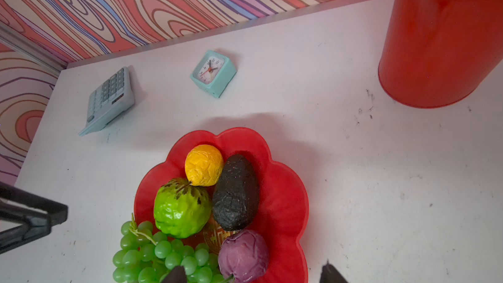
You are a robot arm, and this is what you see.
1. Assuming the purple ball stays put, should the yellow fruit at <203, 165> be carried down or up in the picture to reach it?
Down
2. So the gripper opens to 0.1 m. Is the avocado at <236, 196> too wide for it?
No
3. Given the avocado, is the purple ball down or up from it in the picture?
Down
